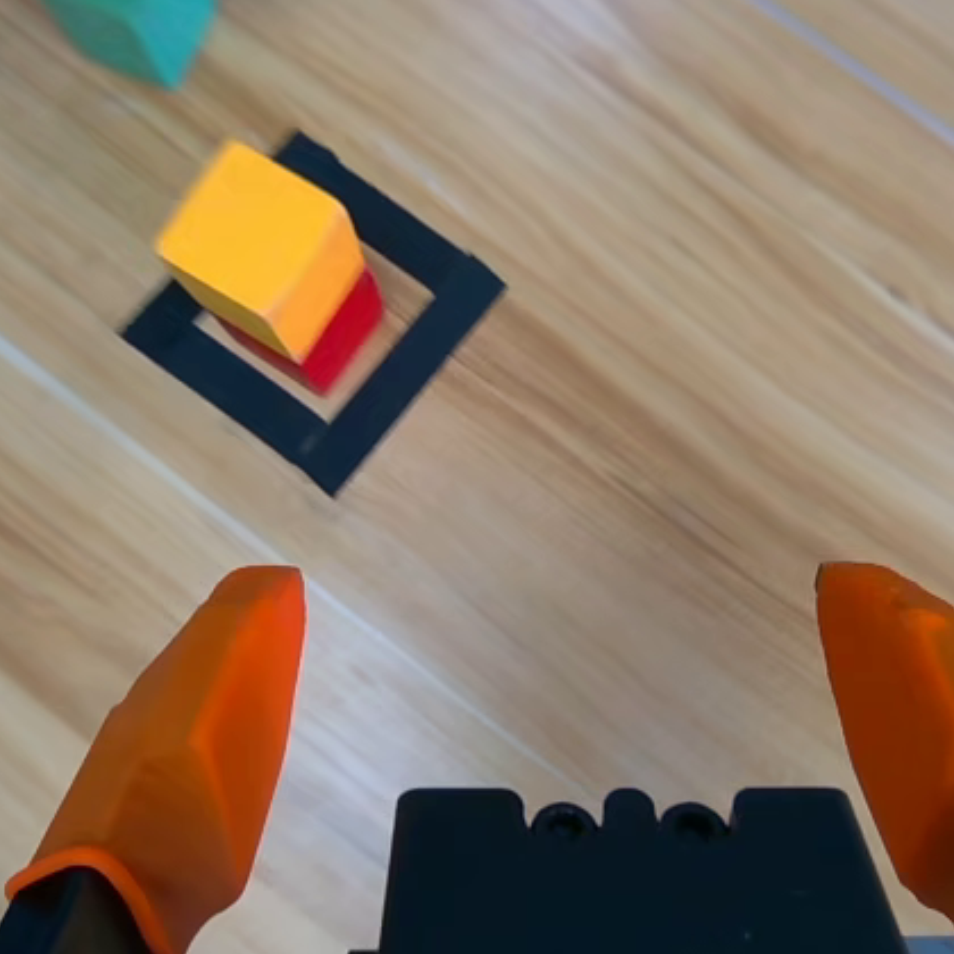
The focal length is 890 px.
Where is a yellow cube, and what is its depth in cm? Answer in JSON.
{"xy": [262, 244], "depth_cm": 25.0}
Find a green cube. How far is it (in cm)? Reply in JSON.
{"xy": [146, 28], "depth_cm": 30.6}
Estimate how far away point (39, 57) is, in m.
0.338
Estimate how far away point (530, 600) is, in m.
0.319
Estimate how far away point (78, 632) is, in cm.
31.3
